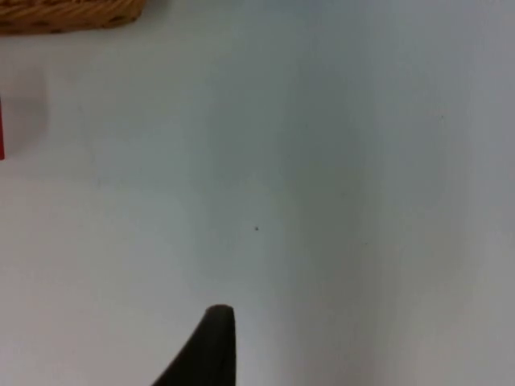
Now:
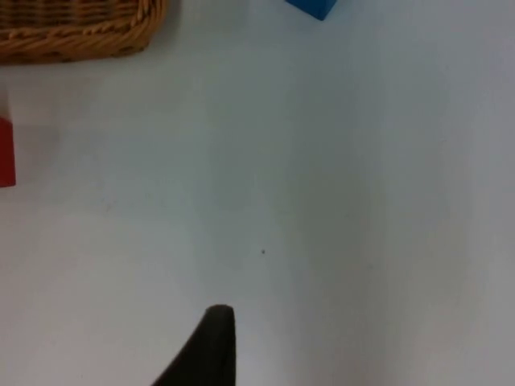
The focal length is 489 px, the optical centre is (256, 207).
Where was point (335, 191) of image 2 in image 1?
[332, 168]
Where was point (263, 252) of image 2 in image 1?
[256, 228]
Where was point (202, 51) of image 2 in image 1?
[196, 22]
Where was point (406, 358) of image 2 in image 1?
[401, 336]
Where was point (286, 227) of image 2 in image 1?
[282, 204]
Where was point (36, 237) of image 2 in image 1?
[26, 213]
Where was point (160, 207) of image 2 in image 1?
[153, 183]
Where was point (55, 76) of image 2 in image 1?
[44, 48]
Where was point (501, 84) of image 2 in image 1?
[503, 59]
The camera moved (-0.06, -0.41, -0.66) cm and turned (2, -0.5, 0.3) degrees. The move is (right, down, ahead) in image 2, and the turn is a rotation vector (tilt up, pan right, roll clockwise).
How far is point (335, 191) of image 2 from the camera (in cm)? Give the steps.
In image 1: (332, 168)
Lens distortion: small
Without the rotation = (332, 168) rotated by (-2, 0.5, -0.3) degrees = (336, 185)
Shift in y = 185 − 191 = -6 px, too small to triangulate
Estimated depth ≈ 34.2 cm
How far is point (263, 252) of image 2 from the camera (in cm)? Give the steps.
In image 1: (256, 228)
Lens distortion: small
Without the rotation = (256, 228) rotated by (-2, 0.5, -0.3) degrees = (260, 245)
Shift in y = 245 − 252 = -7 px, too small to triangulate
Estimated depth ≈ 33.6 cm
